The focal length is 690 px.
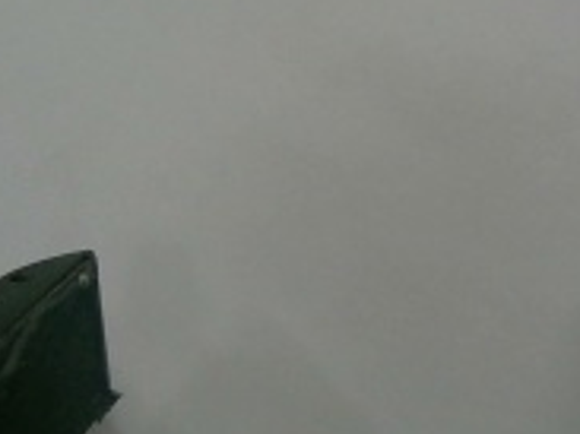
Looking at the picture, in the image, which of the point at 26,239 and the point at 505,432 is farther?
the point at 26,239

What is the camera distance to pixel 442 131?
0.440 ft

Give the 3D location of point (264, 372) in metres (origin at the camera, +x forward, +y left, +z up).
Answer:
(0.111, 0.004, -0.025)

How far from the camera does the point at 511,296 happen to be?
114 millimetres

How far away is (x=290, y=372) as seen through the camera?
0.111m

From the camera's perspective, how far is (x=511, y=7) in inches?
5.95

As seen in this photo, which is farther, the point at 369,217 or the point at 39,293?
the point at 369,217

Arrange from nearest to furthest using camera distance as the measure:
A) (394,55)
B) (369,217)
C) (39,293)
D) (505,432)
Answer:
(39,293)
(505,432)
(369,217)
(394,55)

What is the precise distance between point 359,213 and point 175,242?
0.110 ft

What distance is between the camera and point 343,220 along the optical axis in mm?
125

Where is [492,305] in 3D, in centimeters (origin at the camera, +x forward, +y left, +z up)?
(11.3, -3.4, -1.5)

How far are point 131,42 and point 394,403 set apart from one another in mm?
98

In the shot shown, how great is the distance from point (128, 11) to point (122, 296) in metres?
0.073

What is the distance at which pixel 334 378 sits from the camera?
0.109 m

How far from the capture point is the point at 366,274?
119 millimetres

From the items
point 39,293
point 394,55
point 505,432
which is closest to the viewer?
point 39,293

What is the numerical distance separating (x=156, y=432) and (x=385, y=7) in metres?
0.102

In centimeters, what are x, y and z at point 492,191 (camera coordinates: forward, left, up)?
(12.5, -3.8, 0.5)

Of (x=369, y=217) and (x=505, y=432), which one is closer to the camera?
(x=505, y=432)

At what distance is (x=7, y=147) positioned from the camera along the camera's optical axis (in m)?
0.143

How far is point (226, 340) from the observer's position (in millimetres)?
115

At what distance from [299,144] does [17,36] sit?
2.84 inches
